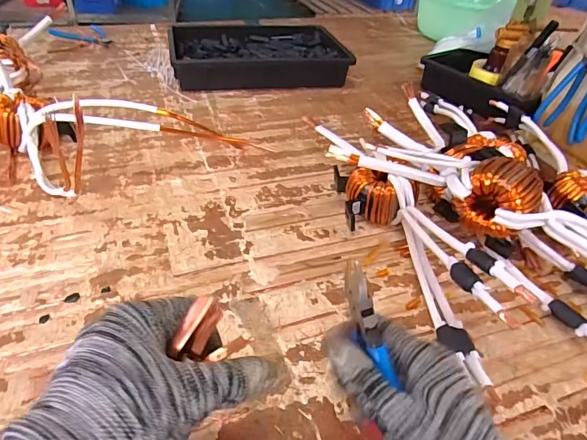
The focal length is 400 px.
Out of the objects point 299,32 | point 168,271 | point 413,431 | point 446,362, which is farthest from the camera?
point 299,32

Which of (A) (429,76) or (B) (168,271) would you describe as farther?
(A) (429,76)

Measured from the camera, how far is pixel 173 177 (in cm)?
55.2

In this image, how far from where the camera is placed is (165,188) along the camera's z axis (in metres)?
0.53

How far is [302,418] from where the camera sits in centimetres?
31.9

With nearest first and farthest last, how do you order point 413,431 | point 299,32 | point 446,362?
point 413,431 < point 446,362 < point 299,32

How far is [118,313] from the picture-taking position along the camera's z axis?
181 mm

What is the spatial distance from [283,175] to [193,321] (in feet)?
1.31

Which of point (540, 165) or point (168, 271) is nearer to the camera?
point (168, 271)

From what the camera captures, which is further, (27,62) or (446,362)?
(27,62)

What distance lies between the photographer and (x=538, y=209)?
0.44m

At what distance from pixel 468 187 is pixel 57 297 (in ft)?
1.44

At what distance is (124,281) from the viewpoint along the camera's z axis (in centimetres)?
40.5

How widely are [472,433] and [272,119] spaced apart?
1.968 feet

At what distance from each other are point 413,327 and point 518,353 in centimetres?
9.9

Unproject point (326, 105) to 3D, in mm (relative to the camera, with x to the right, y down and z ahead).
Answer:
(62, -221, 775)

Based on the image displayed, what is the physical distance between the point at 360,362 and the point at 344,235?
0.28m

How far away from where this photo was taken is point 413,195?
476mm

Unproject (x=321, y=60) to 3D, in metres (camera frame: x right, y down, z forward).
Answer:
(0.056, -0.330, 0.825)

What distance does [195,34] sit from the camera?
0.91 meters

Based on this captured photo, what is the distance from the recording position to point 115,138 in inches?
24.12

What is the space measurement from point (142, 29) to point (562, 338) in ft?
3.60

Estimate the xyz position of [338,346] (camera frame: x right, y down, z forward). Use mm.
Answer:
(26, 75, 236)
